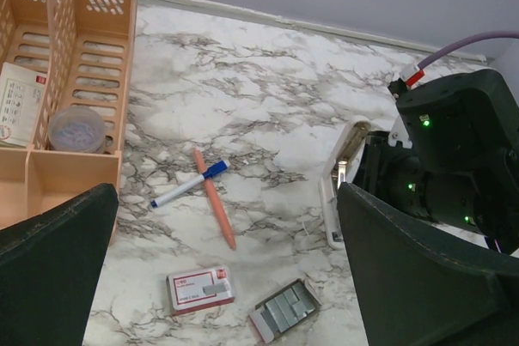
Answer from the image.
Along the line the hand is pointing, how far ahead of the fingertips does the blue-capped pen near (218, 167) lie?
20.0 cm forward.
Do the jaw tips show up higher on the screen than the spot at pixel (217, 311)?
Yes.
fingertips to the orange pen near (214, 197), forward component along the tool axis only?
Around 16.6 cm to go.
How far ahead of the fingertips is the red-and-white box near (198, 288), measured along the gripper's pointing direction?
Still 5.6 cm.
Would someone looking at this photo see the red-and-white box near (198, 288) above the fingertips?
No.
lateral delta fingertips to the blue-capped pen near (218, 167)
Close to 2.3 cm to the left.
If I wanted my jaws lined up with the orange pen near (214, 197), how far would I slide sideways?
Close to 2.8 cm to the left.
